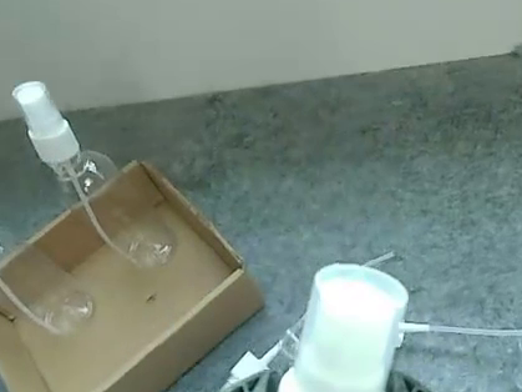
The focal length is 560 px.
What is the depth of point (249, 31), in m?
0.454
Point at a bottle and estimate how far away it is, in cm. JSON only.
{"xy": [142, 239], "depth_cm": 41.3}
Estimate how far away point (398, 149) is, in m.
0.414
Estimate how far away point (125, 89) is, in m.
0.524
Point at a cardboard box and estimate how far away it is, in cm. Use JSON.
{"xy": [79, 385], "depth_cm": 37.5}
